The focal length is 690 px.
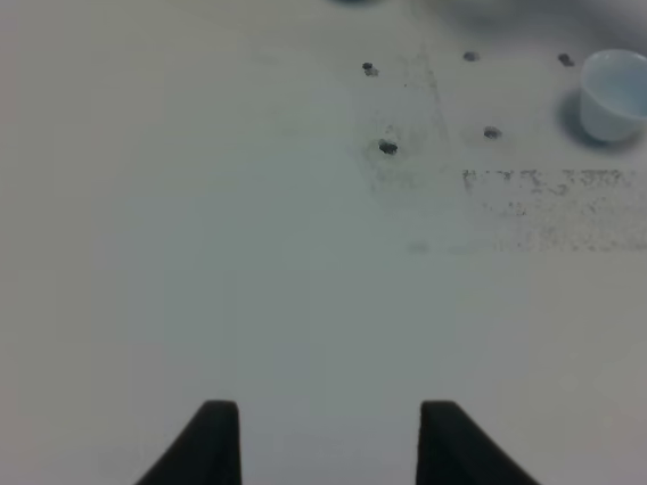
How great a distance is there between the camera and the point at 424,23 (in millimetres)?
445

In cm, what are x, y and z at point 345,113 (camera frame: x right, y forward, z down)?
(1.3, 40.1, -7.5)

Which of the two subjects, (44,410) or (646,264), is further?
(646,264)

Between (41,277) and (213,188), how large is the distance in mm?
96

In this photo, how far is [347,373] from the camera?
316 mm

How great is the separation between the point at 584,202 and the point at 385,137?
4.45 inches

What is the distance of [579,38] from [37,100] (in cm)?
33.0

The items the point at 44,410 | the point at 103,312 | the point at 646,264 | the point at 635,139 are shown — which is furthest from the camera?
the point at 635,139

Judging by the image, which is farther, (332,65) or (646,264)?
(332,65)

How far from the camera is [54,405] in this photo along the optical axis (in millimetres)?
302

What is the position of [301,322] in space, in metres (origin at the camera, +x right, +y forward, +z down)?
(-0.011, 0.329, 0.038)

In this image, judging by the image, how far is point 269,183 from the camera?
1.221ft

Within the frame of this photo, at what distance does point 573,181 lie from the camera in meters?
0.382

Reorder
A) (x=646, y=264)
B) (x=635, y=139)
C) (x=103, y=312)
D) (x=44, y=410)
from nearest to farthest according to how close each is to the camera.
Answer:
1. (x=44, y=410)
2. (x=103, y=312)
3. (x=646, y=264)
4. (x=635, y=139)

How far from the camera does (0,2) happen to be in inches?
17.19

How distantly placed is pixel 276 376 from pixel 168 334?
0.180ft

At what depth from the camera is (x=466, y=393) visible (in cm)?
31.4

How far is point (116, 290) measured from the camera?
33.3 cm

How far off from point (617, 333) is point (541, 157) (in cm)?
10.8

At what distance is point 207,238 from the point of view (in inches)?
13.85

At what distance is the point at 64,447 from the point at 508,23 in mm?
357

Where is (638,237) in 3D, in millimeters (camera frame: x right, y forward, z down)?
(164, 365, -3)

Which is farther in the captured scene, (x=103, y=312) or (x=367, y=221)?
(x=367, y=221)
